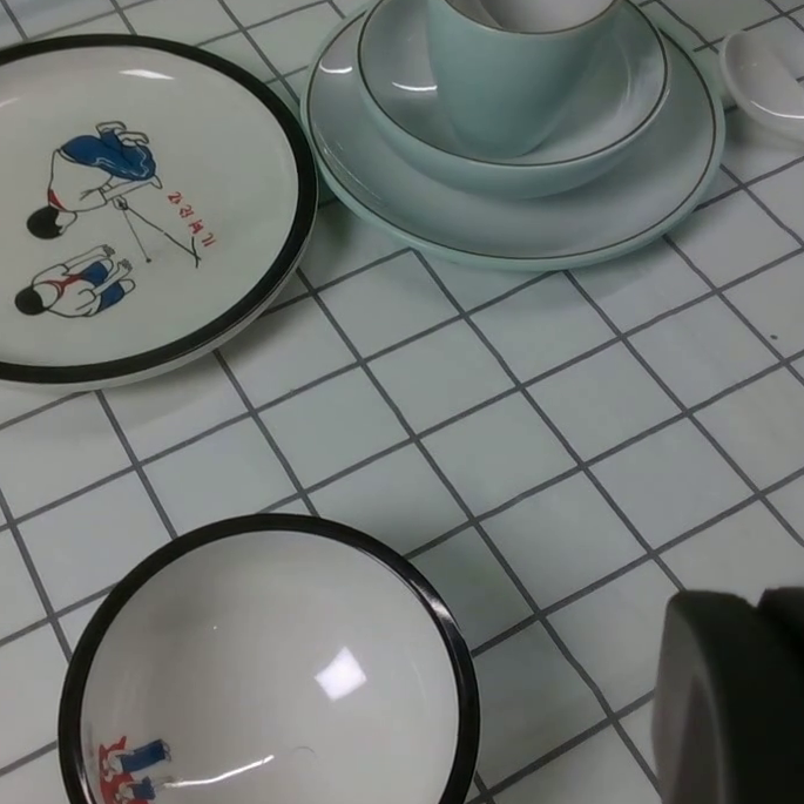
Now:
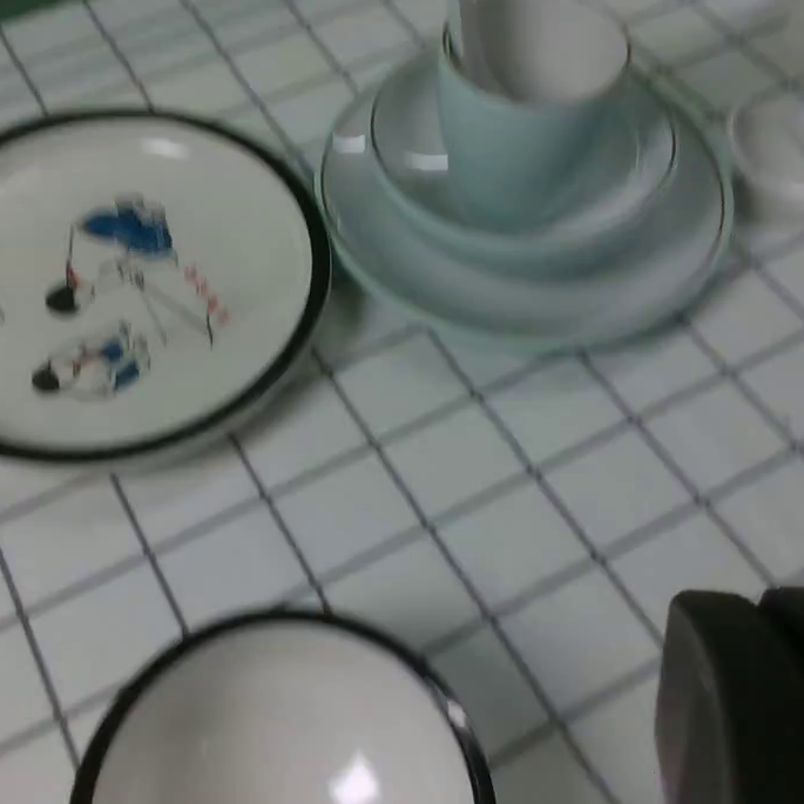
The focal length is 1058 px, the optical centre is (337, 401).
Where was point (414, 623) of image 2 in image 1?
[399, 526]
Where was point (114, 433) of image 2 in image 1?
[100, 350]
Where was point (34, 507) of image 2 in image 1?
[21, 421]
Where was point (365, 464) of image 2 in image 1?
[352, 379]
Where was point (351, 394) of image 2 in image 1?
[338, 313]
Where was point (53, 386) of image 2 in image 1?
[37, 307]
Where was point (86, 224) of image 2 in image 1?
[66, 150]
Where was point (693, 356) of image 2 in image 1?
[682, 275]
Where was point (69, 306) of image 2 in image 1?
[51, 230]
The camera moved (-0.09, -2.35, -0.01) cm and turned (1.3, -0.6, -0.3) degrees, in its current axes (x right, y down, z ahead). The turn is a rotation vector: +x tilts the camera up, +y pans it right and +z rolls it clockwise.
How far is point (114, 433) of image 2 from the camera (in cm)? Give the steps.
In image 1: (100, 350)
Lens distortion: small
With the camera's turn undone = (100, 350) rotated by (-1.3, 0.6, 0.3) degrees = (112, 373)
Disparity in y = 373 - 433 = -60 px
Pixels from centre = 373 - 401 = -28 px
Depth = (focal length · move down - pixels from centre · move ahead) / disparity = (1058 · (-2.35) - (-28) · (-0.01)) / (-60) = (-2486.3 - 0.28) / (-60) = -2486.58 / (-60) = 41.4 cm
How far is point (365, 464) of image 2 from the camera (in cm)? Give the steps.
In image 1: (352, 379)
Lens distortion: small
With the camera's turn undone = (352, 379) rotated by (-1.3, 0.6, 0.3) degrees = (363, 403)
Disparity in y = 403 - 464 = -61 px
Pixels from centre = 403 - 401 = 2 px
Depth = (focal length · move down - pixels from centre · move ahead) / disparity = (1058 · (-2.35) - 2 · (-0.01)) / (-61) = (-2486.3 - (-0.02)) / (-61) = -2486.28 / (-61) = 40.8 cm
